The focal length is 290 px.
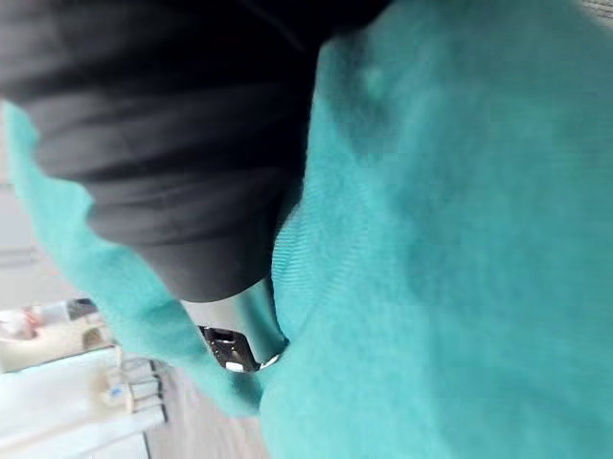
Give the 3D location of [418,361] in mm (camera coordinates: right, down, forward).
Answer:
(21, 22, 52)

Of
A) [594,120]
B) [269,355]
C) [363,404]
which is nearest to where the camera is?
[594,120]

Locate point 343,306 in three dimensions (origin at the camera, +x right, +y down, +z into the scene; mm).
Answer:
(9, 14, 61)

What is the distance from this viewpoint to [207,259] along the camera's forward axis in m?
0.06

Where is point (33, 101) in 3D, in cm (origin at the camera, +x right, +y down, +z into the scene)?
(-4.1, -2.1, 4.4)

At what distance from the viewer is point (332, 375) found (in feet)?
0.21

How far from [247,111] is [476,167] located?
39 mm

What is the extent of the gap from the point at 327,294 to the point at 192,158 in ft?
0.13

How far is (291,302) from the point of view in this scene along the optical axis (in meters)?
0.07

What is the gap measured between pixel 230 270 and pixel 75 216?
0.04 meters

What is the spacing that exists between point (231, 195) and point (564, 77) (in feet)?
0.18

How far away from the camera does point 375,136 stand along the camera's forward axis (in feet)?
0.17

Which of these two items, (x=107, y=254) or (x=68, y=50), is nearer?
(x=68, y=50)

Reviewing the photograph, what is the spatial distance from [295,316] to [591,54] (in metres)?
0.07

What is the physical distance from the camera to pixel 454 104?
0.05 m

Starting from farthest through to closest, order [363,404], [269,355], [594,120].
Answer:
[269,355], [363,404], [594,120]

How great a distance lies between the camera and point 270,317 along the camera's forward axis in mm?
79

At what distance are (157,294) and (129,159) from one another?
0.175 ft

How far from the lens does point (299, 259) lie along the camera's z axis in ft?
0.22

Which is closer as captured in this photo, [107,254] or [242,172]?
[242,172]

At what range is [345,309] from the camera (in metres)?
0.06

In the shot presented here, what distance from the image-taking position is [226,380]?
0.10m

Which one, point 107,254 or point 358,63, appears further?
point 107,254
